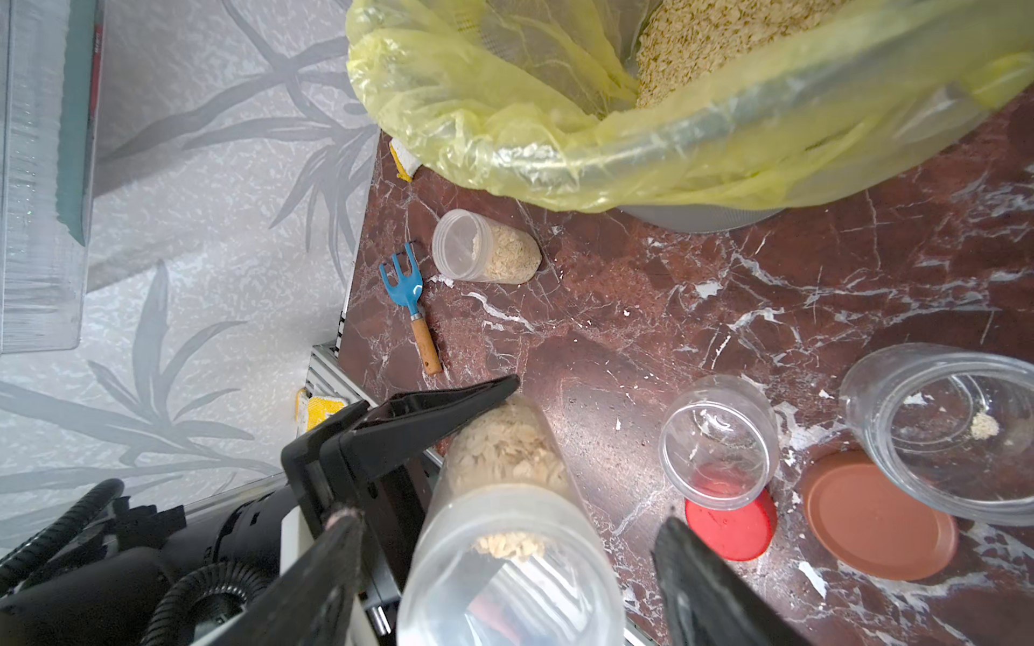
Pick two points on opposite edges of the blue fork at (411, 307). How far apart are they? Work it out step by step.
True size ≈ 18.4 cm
Edges: (394, 254), (434, 374)
Size in pixels = √((434 − 394)² + (374 − 254)²) = 126 px
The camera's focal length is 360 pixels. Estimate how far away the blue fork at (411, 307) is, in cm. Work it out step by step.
Depth = focal length × true size ÷ size in pixels = 360 × 18.4 ÷ 126 = 52.6 cm
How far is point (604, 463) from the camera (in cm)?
40.6
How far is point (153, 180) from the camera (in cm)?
48.3
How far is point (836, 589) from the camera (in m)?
0.298
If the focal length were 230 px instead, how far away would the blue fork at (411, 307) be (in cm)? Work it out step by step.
Depth = focal length × true size ÷ size in pixels = 230 × 18.4 ÷ 126 = 33.6 cm
